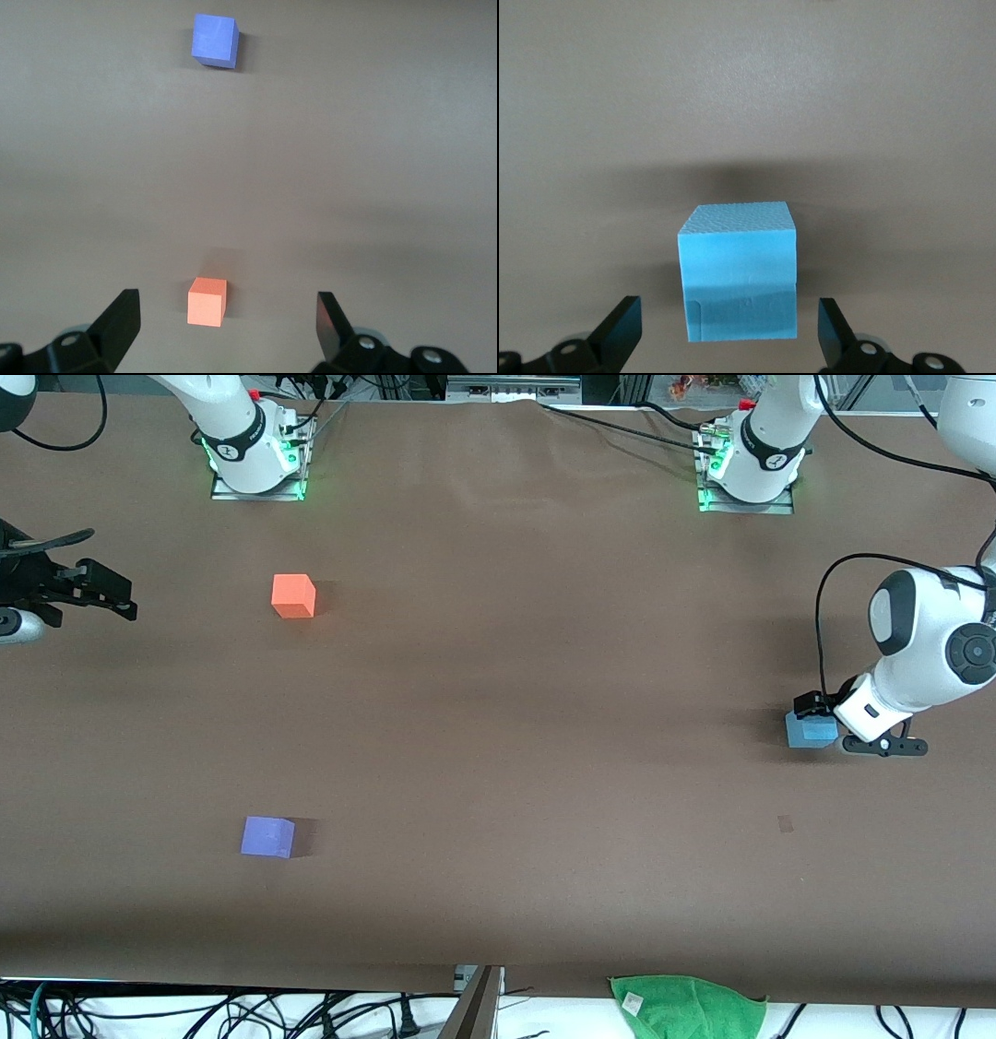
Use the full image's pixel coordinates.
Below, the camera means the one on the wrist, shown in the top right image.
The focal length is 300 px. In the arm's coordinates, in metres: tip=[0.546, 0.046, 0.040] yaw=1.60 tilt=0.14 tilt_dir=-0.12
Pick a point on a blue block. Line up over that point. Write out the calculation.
Blue block: pixel (738, 272)
Going straight down, the gripper lands at: (730, 303)
Error right in the picture ≈ 0.006 m
Error up in the picture ≈ 0.026 m
Picture right, in the arm's axes = (cos(yaw), sin(yaw)) = (cos(1.60), sin(1.60)) = (-0.029, 1.000)
Picture up, in the arm's axes = (-sin(yaw), cos(yaw)) = (-1.000, -0.029)
Move = error right × picture right + error up × picture up = 0.006 × (-0.029, 1.000) + 0.026 × (-1.000, -0.029) = (-0.026, 0.005) m
New position = tip + move = (0.546, 0.046) + (-0.026, 0.005) = (0.520, 0.051) m
Length of the move = √((-0.026)² + 0.005²) = 0.026 m
Lined up before moving (within 0.02 m)? 0.026 ≥ 0.02, so no
